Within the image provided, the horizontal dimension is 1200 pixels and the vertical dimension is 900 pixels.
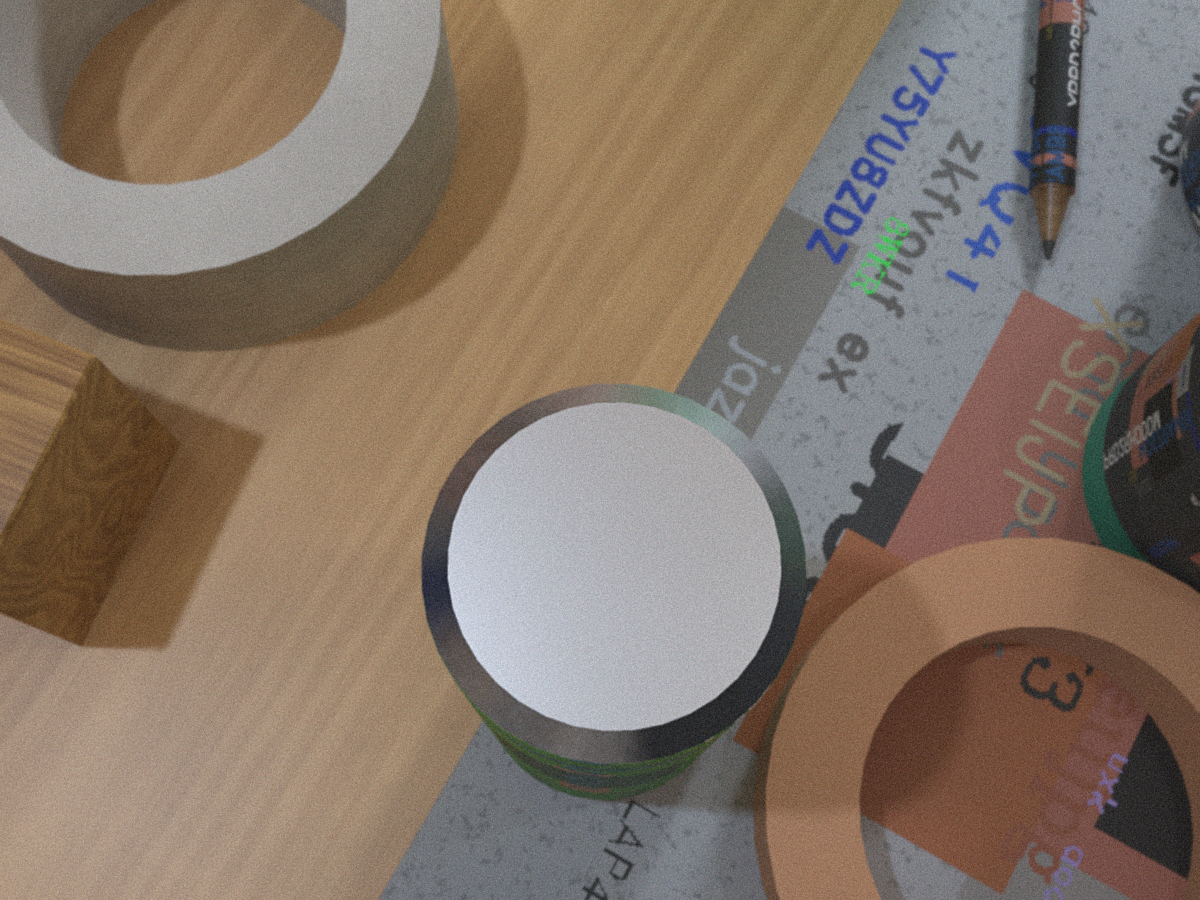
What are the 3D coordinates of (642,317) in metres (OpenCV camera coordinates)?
(0.010, -0.031, 0.357)

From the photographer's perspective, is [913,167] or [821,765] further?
[913,167]

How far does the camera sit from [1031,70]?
0.375m

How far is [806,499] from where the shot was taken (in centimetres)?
34.7

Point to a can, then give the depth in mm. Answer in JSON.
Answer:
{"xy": [612, 584], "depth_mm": 205}

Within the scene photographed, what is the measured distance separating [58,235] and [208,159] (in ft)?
0.212

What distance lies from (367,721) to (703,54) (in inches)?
7.04

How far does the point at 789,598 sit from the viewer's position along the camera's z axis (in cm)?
20.7

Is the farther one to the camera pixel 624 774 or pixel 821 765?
pixel 821 765

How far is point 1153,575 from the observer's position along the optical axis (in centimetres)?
31.8

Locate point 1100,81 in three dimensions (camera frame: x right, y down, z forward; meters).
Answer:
(0.123, -0.090, 0.374)

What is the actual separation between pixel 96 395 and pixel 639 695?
0.145m

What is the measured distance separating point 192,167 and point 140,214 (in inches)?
2.31

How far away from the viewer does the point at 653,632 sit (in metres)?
0.204

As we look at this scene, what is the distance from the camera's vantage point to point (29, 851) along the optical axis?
325 millimetres

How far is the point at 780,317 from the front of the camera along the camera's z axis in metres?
0.358

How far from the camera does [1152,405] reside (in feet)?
1.004

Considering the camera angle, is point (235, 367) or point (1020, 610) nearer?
point (1020, 610)
